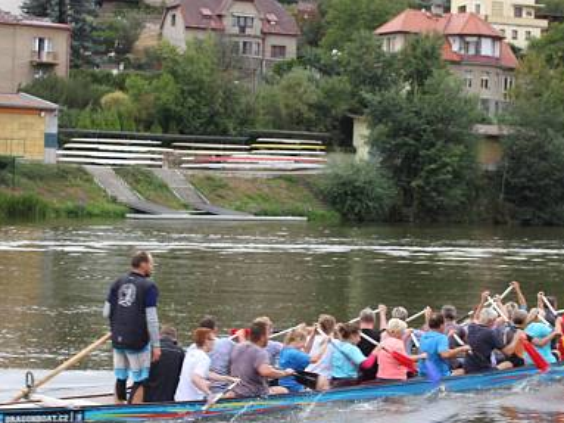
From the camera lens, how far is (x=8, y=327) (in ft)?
87.2

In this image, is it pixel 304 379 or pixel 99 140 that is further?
pixel 99 140

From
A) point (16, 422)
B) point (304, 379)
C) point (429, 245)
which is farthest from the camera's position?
point (429, 245)

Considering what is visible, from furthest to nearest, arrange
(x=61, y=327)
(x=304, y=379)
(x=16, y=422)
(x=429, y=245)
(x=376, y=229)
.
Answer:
(x=376, y=229) → (x=429, y=245) → (x=61, y=327) → (x=304, y=379) → (x=16, y=422)

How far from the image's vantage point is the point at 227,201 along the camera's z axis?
235ft

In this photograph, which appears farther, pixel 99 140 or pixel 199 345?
pixel 99 140

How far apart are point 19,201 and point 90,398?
4686cm

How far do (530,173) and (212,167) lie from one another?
1848cm

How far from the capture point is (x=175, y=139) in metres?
80.0

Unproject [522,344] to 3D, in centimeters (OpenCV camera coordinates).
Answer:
(410, 226, 2246)

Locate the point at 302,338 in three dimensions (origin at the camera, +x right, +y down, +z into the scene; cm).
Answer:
(32, 198, 2066)

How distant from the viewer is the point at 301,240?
177ft

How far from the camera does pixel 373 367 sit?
795 inches

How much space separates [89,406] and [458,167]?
5913cm

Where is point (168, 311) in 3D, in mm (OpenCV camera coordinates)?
(-2505, 2216, 29331)

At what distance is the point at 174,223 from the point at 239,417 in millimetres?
45181

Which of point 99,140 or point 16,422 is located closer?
point 16,422

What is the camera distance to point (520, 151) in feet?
255

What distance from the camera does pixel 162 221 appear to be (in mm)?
63555

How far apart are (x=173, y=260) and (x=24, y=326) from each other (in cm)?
1566

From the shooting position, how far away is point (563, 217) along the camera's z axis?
77.1m

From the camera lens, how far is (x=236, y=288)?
114ft

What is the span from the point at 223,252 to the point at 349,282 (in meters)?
9.79
